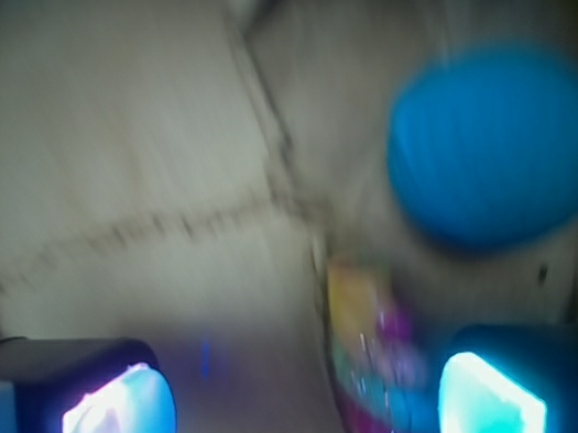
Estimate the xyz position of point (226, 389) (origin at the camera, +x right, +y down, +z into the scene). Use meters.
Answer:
(-0.016, 0.043, 0.087)

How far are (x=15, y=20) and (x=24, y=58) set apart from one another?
0.013 meters

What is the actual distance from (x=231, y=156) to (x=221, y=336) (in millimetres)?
45

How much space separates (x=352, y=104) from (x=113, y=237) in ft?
0.223

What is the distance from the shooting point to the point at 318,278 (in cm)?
8.8

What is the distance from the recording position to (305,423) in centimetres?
8.7

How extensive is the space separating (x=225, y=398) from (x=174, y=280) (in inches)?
1.26

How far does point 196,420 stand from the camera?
8.7cm

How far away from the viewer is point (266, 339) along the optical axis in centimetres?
8.8

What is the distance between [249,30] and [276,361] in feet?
0.272

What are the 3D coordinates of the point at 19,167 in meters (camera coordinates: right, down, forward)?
(-0.071, -0.013, 0.092)

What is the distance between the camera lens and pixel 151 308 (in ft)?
0.292

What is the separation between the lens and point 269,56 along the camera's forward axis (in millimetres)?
90

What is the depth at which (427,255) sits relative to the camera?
89mm

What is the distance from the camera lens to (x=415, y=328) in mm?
87

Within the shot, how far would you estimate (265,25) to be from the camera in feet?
0.297

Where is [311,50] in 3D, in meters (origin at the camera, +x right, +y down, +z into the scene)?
(0.005, -0.041, 0.090)

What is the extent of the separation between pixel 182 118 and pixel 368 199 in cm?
5.1
